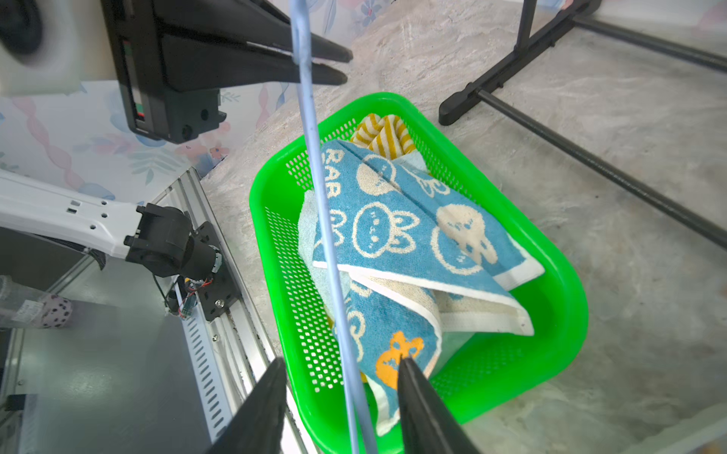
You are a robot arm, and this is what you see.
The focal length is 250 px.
depth at the spot at 172,66 (m): 0.110
sensor-to-spot at 177,319 distance (m): 0.456
farther of the spot at 164,244 and the green basket seen at 551,314: spot at 164,244
the spot at 496,288 vs the spot at 641,59 nearer camera: spot at 496,288
the spot at 535,321 depth (m): 0.221
camera-to-spot at 529,283 distance (m): 0.239
